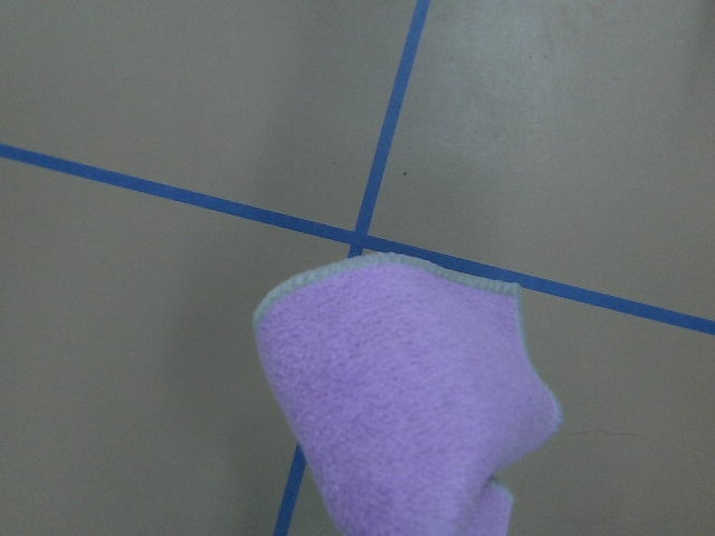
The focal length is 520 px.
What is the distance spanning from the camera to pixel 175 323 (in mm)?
388

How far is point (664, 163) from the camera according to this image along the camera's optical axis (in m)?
0.384

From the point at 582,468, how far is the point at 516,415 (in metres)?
0.230

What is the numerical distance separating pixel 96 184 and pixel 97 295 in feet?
0.278

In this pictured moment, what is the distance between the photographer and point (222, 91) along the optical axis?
397mm

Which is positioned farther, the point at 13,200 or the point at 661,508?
the point at 13,200

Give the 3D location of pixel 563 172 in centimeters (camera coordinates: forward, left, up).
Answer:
(38.6, -15.3, 7.0)

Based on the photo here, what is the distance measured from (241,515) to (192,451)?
0.193 ft

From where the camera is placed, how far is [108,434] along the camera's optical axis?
1.261 feet

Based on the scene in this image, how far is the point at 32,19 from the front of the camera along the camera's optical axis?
405 mm

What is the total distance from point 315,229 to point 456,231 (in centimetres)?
10.6

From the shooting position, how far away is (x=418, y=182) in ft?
1.276

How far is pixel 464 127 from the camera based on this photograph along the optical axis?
0.390m

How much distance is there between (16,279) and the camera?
39.3cm

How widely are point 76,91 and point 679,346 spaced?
1.621ft

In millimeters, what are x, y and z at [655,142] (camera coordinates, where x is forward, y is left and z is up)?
(385, -221, 93)

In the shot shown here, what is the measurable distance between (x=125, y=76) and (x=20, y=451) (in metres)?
0.296

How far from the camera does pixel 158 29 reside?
40.1cm

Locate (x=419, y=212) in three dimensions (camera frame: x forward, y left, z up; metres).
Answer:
(0.387, -0.045, 0.040)
